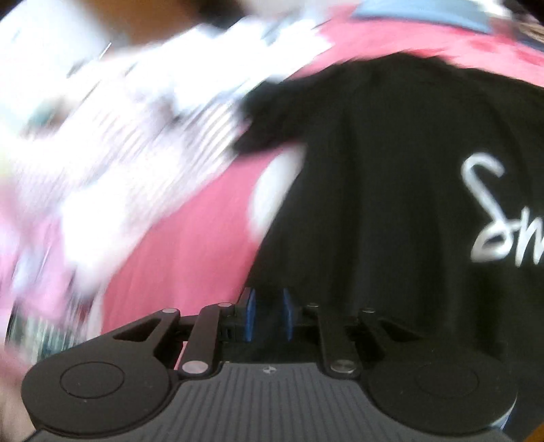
| camera range to the spot at pixel (x=424, y=117) | 160mm. |
| the spot at pixel (x=169, y=319) depth from viewpoint | 82mm. |
| depth of the spot at pixel (x=170, y=209) | 248mm. |
| the spot at pixel (x=479, y=307) depth | 98mm. |
| the spot at pixel (x=215, y=230) compared to the spot at pixel (x=458, y=270), nearer | The spot at pixel (x=458, y=270). |
| the spot at pixel (x=238, y=384) camera range | 50mm. |
| the spot at pixel (x=479, y=307) ↔ the spot at pixel (x=238, y=384) distance | 130mm. |
| the spot at pixel (x=458, y=270) ↔ the spot at pixel (x=169, y=319) distance | 145mm. |
